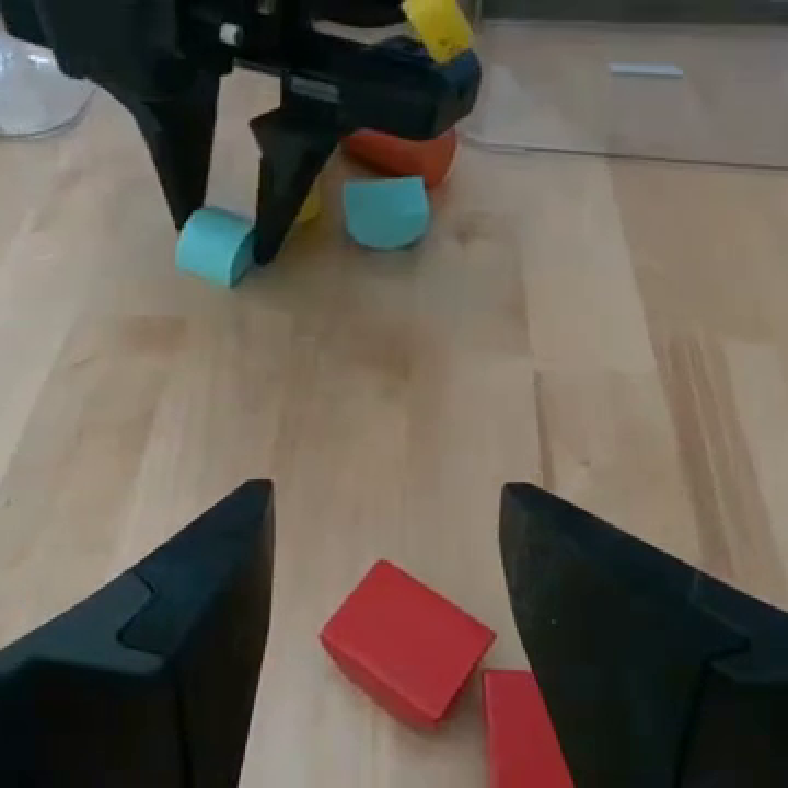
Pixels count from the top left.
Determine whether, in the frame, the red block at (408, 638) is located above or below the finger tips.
The red block at (408, 638) appears below the finger tips in the frame.
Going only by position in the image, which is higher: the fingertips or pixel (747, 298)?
Pixel (747, 298) is higher in the image.
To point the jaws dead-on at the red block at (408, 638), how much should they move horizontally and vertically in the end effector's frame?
You'd move 1.3 centimeters right and 6.8 centimeters down.
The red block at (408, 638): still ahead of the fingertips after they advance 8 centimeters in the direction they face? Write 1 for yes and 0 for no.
0
